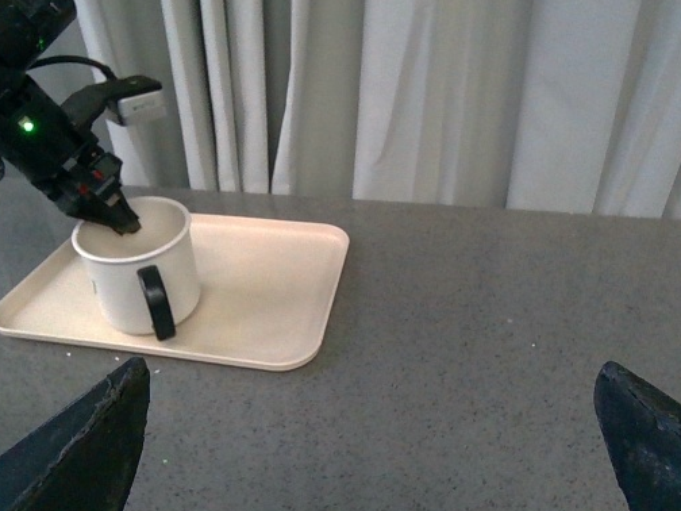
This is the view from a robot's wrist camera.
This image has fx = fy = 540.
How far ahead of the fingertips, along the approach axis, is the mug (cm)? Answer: 27.8 cm
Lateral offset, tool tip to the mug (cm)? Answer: 15.9 cm left
